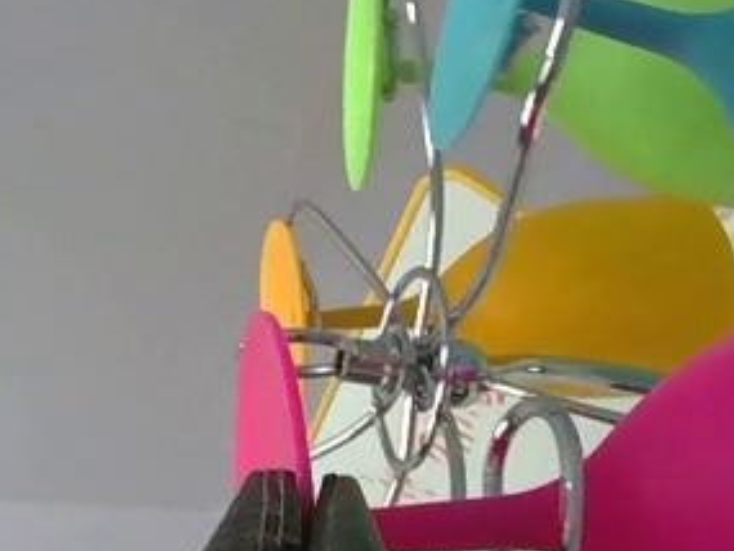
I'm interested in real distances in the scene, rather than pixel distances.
pixel (57, 173) to pixel (627, 536) straight line	526 millimeters.
direct distance pixel (106, 516)–pixel (166, 431)	221 millimeters.
pixel (106, 516) z-depth	1110 millimeters.
farther from lens, pixel (204, 212) or pixel (627, 536)	Pixel (204, 212).
proximity winner pixel (39, 101) vs pixel (166, 431)	Pixel (39, 101).
measured depth of pixel (57, 173)	629 millimeters.
true distance pixel (204, 212) to pixel (91, 302)	139 millimeters.
pixel (91, 302) camera depth	753 millimeters.
